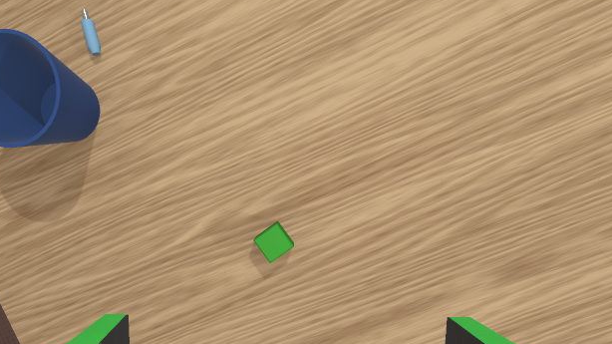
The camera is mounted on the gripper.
You're trying to reach the plug. Move left or right?

left

In the wrist view, how should the gripper be shifted to sit in line with the cup (m)?

left: 0.227, up: 0.131

distance left right from fingers to point (563,122) (m)?

right: 0.250

